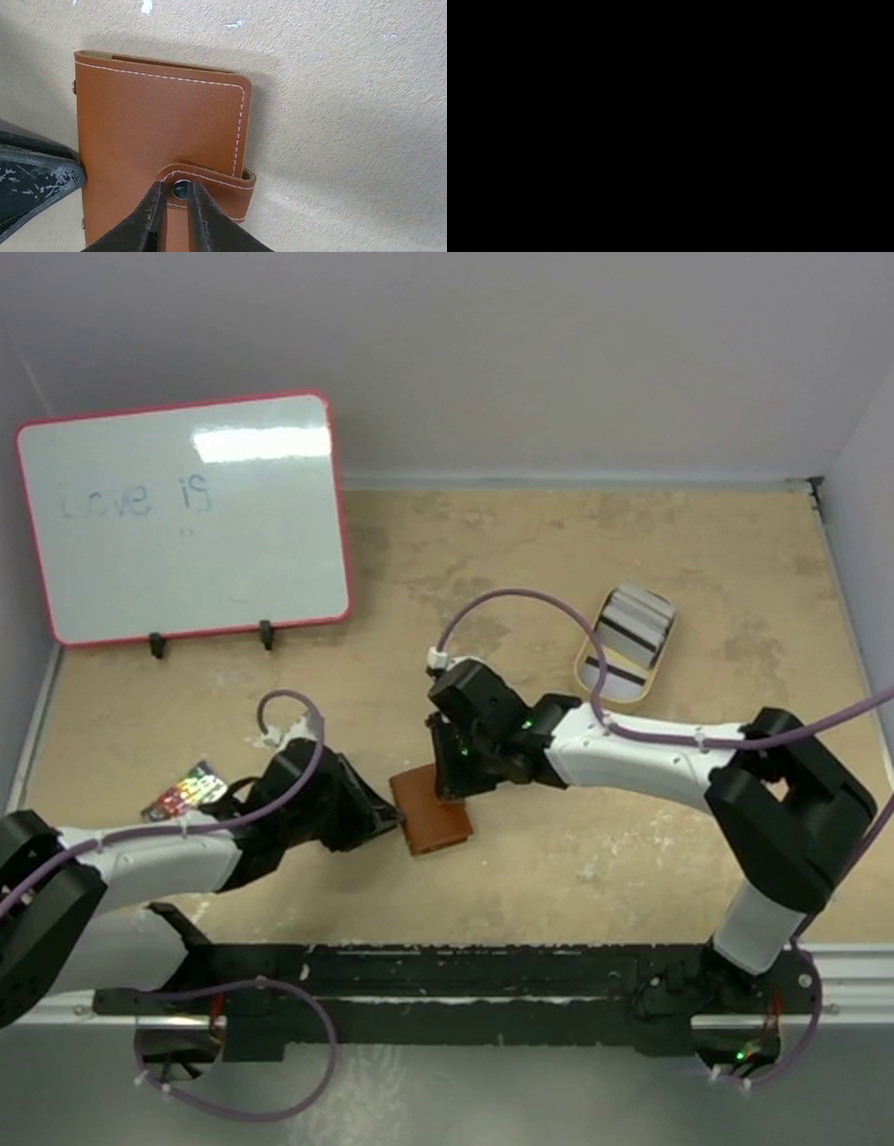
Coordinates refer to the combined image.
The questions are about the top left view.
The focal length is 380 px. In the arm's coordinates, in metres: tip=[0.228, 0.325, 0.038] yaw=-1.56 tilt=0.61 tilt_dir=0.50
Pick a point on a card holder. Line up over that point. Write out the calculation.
Card holder: pixel (152, 121)
Spot straight below the gripper: (185, 176)
Gap right in the image ≈ -0.016 m
Gap up in the image ≈ 0.022 m
Image right, in the arm's axes = (cos(yaw), sin(yaw)) = (cos(-1.56), sin(-1.56)) = (0.011, -1.000)
Image up, in the arm's axes = (-sin(yaw), cos(yaw)) = (1.000, 0.011)
Move = gap right * image right + gap up * image up = -0.016 * (0.011, -1.000) + 0.022 * (1.000, 0.011) = (0.022, 0.016) m
Goal = tip + move = (0.228, 0.325) + (0.022, 0.016) = (0.250, 0.341) m
Length of the move = sqrt(0.022^2 + 0.016^2) = 0.027 m
Lined up already (within 0.02 m)? 0.027 >= 0.02, so no
